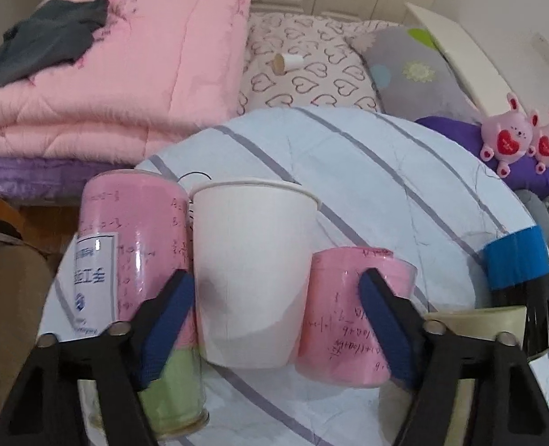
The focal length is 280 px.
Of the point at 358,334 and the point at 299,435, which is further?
the point at 299,435

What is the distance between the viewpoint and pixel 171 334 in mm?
87

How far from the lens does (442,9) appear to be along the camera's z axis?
112.6cm

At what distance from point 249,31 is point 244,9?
0.664 ft

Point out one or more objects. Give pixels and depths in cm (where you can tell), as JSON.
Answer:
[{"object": "tall pink-and-green glass", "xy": [133, 264]}, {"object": "white paper cup", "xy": [251, 268], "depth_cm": 12.3}, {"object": "short pink cup", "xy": [347, 317], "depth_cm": 12.5}, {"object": "folded pink quilt", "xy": [110, 54], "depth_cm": 46.8}, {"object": "round striped table", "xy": [361, 174], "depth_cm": 21.8}]

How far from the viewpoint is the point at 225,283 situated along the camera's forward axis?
123 millimetres

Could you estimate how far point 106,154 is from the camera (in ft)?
1.738

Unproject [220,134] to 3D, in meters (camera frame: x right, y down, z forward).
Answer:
(-0.045, -0.073, 0.217)

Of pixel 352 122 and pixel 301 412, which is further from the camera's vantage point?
pixel 352 122

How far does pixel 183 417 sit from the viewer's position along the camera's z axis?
0.105 m

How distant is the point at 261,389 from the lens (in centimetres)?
15.5

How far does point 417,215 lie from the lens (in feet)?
0.694

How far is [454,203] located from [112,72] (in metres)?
0.654

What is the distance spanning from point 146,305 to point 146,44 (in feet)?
2.205

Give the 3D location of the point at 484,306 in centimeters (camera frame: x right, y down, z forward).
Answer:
(18.5, 7.9, 18.4)

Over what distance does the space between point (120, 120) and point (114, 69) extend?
0.407ft

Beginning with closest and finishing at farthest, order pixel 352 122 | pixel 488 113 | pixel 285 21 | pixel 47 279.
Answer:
pixel 352 122
pixel 47 279
pixel 488 113
pixel 285 21

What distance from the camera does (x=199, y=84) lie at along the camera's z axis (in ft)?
1.764
